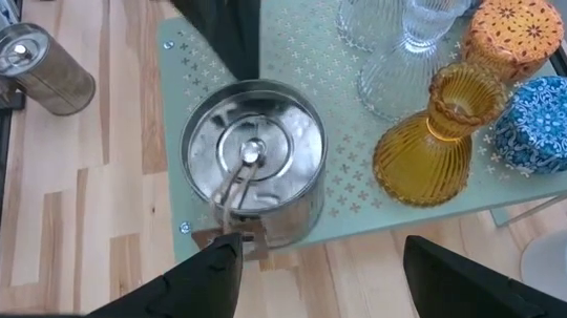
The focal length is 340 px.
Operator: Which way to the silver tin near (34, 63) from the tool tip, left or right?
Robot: left
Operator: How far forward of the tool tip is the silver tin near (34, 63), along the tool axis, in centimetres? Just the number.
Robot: 31.4
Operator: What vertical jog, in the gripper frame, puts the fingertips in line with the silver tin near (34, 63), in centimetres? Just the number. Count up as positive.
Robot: 5.5
